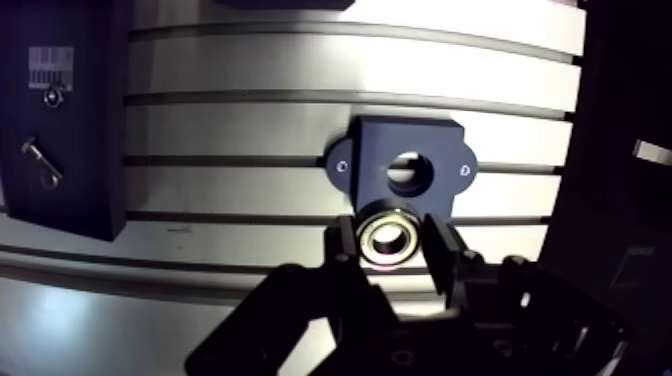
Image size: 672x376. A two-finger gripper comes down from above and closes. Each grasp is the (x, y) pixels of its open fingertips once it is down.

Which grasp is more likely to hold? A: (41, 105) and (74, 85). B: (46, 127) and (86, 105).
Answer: A

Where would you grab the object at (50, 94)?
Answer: [[39, 113], [76, 76]]

